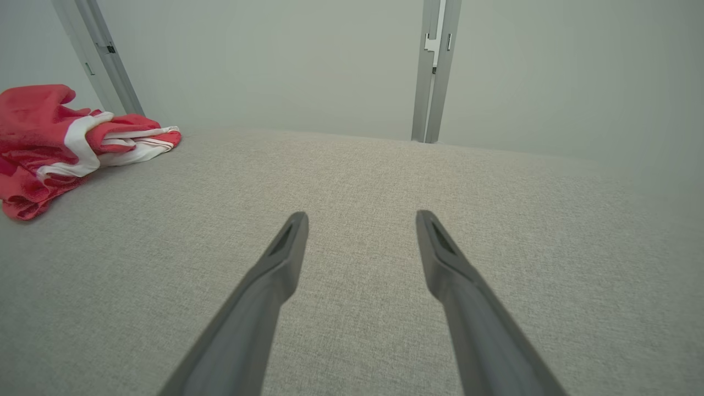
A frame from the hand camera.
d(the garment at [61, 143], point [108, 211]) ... 11.7 centimetres
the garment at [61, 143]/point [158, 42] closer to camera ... the garment at [61, 143]
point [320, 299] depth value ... 21.8 centimetres
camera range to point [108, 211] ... 31.9 centimetres
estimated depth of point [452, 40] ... 62.1 centimetres
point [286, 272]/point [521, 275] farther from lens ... point [521, 275]
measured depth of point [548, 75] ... 60.5 centimetres
